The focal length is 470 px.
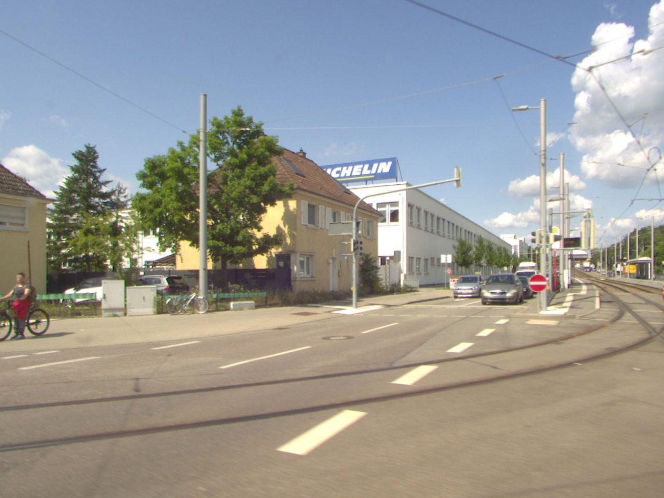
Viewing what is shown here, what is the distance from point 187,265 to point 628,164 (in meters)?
23.7

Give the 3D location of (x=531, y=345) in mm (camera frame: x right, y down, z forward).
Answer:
(4254, 1994, 10024)

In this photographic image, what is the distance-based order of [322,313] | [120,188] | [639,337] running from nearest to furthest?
[639,337] < [322,313] < [120,188]

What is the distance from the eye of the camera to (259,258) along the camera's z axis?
1057 inches

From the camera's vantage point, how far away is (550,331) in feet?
41.3

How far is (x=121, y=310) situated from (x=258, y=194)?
7369mm

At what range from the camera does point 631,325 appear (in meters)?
14.2

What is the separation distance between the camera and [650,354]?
8.83 m

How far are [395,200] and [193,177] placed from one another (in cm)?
2554

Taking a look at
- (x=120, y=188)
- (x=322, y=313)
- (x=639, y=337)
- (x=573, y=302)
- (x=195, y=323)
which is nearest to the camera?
(x=639, y=337)

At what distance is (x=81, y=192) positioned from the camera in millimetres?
44129

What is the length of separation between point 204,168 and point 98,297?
8287 millimetres

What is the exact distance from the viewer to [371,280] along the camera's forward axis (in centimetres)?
3363

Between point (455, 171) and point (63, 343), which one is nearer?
point (63, 343)

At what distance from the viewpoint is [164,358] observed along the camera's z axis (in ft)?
29.1

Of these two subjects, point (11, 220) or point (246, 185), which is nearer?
point (246, 185)

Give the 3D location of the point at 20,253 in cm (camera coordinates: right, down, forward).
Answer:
(-1867, 22, 2747)

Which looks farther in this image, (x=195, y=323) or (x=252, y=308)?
(x=252, y=308)

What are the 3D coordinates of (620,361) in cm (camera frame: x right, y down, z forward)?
(499, 187, 815)

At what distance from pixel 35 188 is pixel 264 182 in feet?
56.1

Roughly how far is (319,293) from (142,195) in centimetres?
1134

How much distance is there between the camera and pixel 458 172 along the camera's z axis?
20912mm

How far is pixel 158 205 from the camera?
21.0 meters
